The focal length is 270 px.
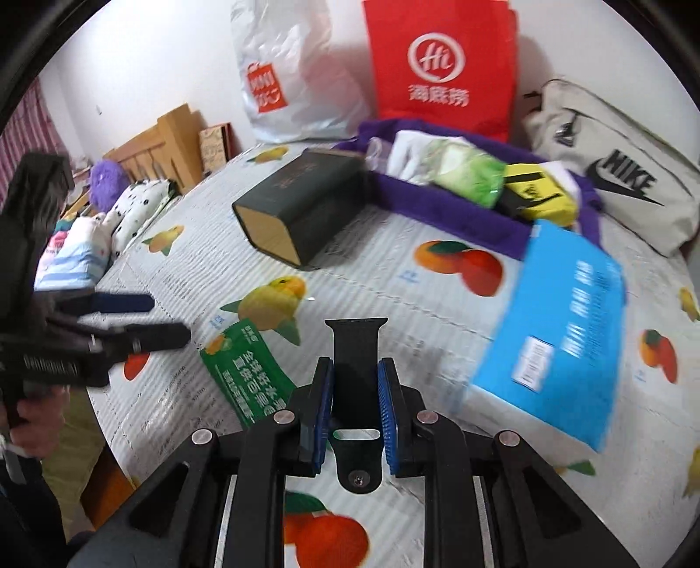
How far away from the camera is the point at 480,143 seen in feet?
1.071

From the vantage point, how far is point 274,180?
23.2 centimetres

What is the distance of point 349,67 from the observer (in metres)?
0.417

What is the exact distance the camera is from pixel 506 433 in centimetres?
6.4

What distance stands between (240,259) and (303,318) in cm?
11.2

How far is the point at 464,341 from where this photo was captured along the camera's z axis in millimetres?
183

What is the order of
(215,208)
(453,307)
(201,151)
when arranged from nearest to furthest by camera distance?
(453,307) → (215,208) → (201,151)

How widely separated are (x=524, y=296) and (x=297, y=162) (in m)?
0.240

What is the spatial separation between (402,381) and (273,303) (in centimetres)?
12.5

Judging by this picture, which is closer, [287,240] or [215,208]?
[287,240]

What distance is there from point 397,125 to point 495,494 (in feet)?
1.551

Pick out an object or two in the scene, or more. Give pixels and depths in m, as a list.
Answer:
- black strap (355, 349): 0.130 m
- MINISO bag (297, 74): 0.305 m

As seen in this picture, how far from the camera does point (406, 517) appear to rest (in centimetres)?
11.4

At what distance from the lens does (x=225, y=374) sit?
0.587ft

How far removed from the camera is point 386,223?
26.8 cm

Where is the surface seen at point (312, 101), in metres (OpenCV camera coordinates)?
(-0.071, -0.321, 0.354)

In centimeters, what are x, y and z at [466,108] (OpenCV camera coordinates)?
(16.8, -28.6, 30.9)

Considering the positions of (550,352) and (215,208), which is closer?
(550,352)
